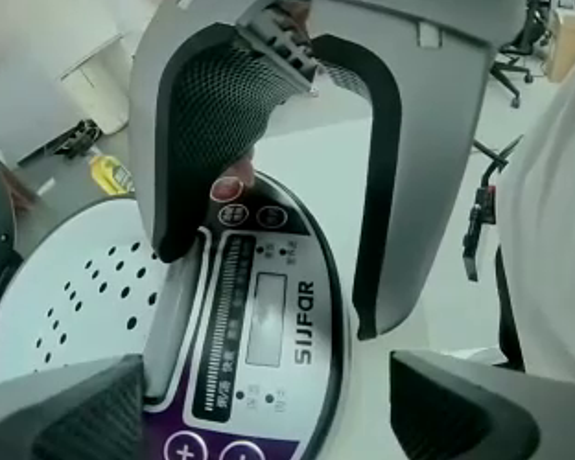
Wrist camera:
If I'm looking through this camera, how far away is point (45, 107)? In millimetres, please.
2450 mm.
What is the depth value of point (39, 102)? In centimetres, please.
237.7 cm.
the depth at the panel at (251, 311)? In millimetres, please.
111 mm.
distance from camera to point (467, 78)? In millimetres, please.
71 mm.
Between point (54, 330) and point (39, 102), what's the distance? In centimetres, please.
382.9 cm.
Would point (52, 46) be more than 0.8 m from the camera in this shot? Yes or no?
Yes.
